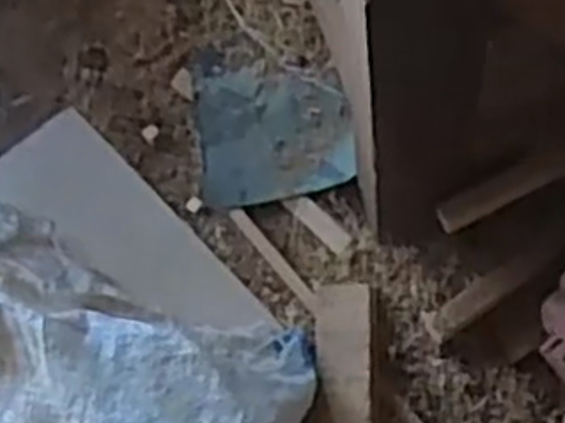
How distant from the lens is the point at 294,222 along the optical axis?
0.674 m

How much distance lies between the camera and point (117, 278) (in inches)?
26.61

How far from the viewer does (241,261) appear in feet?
2.227

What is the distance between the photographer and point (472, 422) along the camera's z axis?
0.622m

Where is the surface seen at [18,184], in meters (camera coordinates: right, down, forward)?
(-0.157, -0.015, 0.710)

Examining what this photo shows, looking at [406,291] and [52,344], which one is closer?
[52,344]

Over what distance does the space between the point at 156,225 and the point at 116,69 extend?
104 mm

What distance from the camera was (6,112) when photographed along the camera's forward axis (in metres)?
0.728

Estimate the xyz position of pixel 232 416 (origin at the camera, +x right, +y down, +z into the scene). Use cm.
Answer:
(-2.5, 10.2, 56.3)

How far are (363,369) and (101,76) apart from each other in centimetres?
25.1

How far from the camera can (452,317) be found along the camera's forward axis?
61.6 centimetres

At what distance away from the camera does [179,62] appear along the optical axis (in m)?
0.712

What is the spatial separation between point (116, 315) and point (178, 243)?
112 mm

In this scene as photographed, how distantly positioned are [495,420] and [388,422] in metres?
0.060

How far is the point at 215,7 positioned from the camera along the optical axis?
0.712m

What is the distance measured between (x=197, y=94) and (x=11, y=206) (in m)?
0.128

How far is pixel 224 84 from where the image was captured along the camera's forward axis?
69.3cm

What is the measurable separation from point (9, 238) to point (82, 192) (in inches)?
2.15

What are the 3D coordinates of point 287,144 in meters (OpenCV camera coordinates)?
(0.004, -0.039, 0.669)
